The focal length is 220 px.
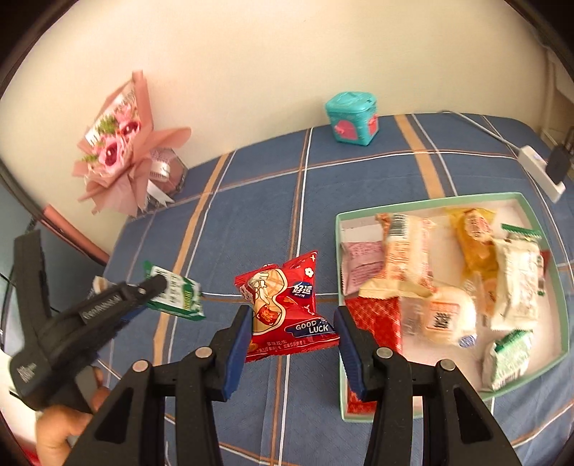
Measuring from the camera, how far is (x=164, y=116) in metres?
0.416

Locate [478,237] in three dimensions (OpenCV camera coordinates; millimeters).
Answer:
(187, -15, 161)

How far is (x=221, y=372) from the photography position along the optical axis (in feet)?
0.218

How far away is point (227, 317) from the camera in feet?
0.921

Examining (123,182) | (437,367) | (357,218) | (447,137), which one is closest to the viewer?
(437,367)

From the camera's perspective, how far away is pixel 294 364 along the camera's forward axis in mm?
221

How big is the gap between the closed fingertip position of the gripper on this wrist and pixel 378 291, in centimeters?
7.6

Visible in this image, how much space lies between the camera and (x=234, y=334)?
84 mm

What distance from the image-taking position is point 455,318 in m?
0.140

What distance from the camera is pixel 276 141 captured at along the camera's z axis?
457 millimetres

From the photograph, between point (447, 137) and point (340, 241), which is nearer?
point (340, 241)

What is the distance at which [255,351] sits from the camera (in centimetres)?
10.5

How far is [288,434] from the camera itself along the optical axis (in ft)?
0.583

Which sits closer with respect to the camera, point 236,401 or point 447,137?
point 236,401

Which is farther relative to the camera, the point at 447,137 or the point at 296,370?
the point at 447,137

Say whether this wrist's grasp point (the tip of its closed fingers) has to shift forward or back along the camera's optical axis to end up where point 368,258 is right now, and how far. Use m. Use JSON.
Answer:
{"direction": "forward", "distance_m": 0.081}

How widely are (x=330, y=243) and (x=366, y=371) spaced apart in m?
0.221

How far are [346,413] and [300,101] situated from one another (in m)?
0.526

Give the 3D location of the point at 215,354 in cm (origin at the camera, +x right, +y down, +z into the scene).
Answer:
(-2.8, 3.8, 7.2)

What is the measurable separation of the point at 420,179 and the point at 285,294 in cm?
28.4

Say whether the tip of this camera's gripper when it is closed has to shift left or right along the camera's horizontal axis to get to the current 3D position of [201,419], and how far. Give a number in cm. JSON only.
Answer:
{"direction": "left", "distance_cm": 2.5}

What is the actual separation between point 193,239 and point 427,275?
38.0 cm

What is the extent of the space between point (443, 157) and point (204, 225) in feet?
1.461

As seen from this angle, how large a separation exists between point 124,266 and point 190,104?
1.451ft

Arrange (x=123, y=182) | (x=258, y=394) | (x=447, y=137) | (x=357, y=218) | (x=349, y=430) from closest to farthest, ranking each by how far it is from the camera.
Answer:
(x=349, y=430) → (x=258, y=394) → (x=357, y=218) → (x=447, y=137) → (x=123, y=182)

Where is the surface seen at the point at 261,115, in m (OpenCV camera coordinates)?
(-0.066, -0.310, 0.426)

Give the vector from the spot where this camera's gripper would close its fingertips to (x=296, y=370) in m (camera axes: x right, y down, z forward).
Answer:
(0.005, 0.093, 0.088)
